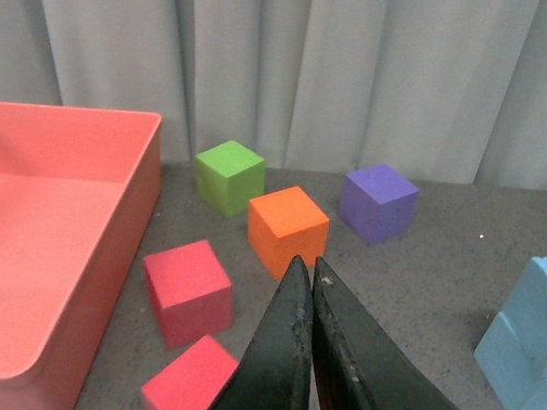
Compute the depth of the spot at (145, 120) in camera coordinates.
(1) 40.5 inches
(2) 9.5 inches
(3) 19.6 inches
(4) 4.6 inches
3
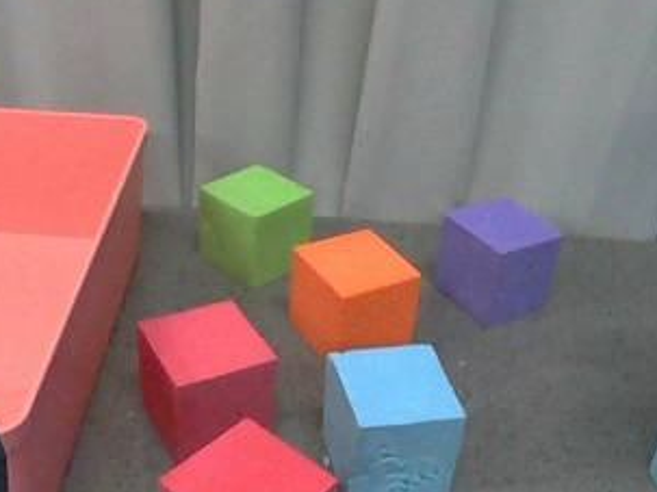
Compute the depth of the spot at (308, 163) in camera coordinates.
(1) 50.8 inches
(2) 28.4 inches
2
